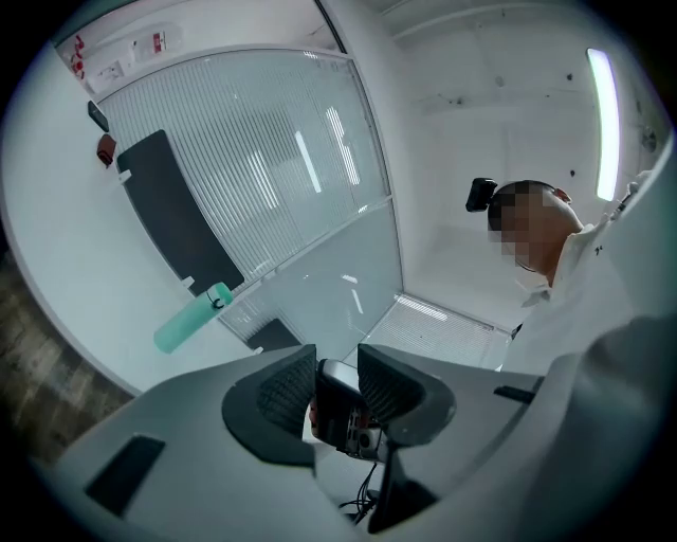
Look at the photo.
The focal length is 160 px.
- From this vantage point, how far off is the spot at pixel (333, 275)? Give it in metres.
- About 1.174 metres.
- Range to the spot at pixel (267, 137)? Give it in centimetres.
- About 64.4 centimetres.
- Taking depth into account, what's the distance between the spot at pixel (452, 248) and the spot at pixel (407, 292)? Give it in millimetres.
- About 874 millimetres.
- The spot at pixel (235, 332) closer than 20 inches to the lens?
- No.
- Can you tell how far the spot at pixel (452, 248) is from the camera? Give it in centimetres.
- About 136.8 centimetres.
